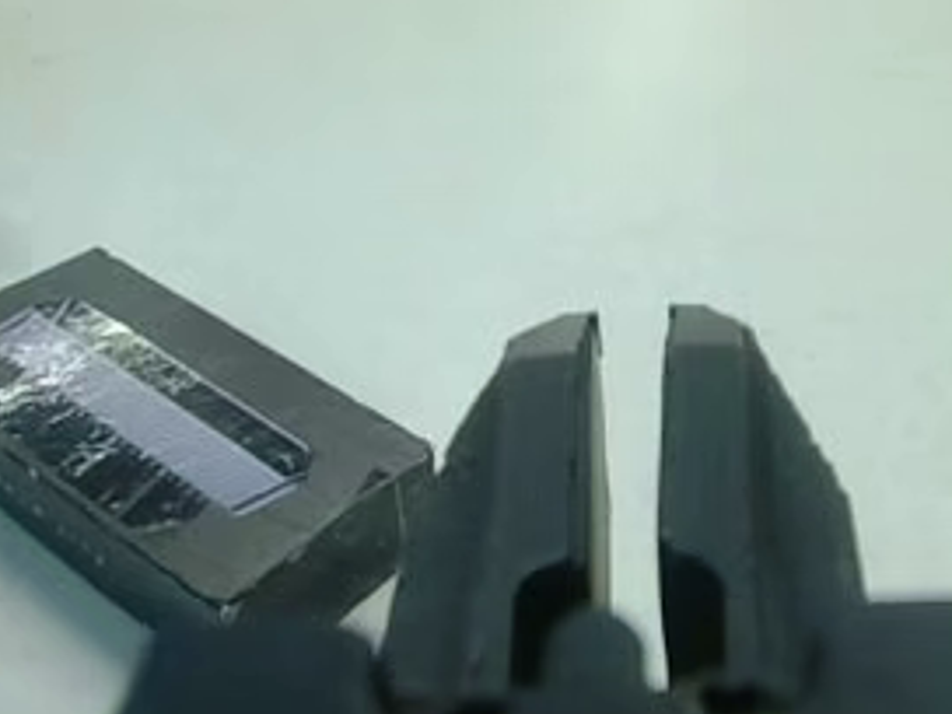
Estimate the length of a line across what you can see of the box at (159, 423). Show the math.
Physical span ~ 6.1 cm
Edges: (75, 564), (219, 324)
Span in pixels = sqrt((219 - 75)**2 + (564 - 324)**2) = 280 px
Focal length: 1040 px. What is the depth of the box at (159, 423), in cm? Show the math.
Distance from the camera = focal length * physical span / span in pixels = 1040 * 6.1 / 280 = 22.7 cm
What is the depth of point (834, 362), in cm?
29.3
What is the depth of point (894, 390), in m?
0.285
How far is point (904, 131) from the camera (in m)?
0.405
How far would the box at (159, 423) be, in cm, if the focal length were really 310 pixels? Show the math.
Distance from the camera = focal length * physical span / span in pixels = 310 * 6.1 / 280 = 6.8 cm
